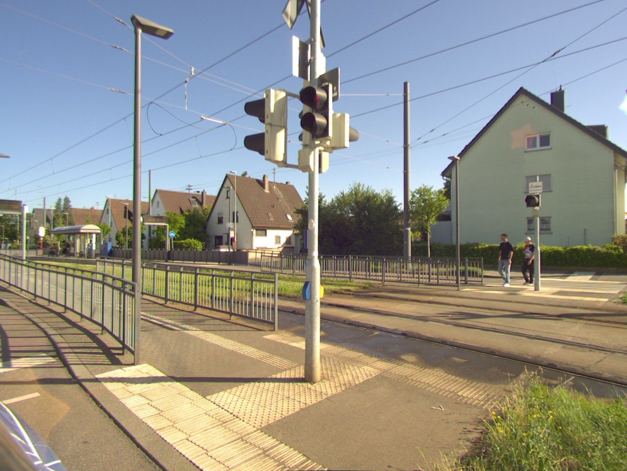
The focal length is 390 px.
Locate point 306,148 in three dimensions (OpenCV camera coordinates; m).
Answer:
(-0.07, -0.89, 4.14)

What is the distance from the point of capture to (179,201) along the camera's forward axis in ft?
204

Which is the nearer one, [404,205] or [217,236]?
[404,205]

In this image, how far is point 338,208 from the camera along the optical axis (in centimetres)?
3056

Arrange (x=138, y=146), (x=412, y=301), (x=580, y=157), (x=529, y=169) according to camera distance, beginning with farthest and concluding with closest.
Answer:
(x=529, y=169) → (x=580, y=157) → (x=412, y=301) → (x=138, y=146)

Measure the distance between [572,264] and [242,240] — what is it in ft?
114

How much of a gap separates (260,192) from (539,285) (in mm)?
40724

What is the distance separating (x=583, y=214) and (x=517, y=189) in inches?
168

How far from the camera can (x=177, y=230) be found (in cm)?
4260

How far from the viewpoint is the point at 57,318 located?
793 centimetres

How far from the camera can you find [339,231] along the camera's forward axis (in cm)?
3132

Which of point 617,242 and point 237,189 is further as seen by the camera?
point 237,189

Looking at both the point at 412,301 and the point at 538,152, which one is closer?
the point at 412,301

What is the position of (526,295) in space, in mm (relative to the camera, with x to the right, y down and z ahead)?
(6094, 1658, 10897)

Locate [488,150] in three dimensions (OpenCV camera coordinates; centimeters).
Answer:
(1270, -600, 2774)

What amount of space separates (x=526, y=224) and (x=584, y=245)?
140 inches

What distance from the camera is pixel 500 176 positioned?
27210 millimetres

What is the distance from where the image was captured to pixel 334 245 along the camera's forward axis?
104 ft

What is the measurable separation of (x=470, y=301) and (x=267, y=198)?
42.8m

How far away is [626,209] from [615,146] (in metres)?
5.60

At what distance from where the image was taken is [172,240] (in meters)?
47.7

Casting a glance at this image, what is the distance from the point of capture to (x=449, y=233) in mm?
29659

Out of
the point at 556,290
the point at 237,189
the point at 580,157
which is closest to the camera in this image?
the point at 556,290
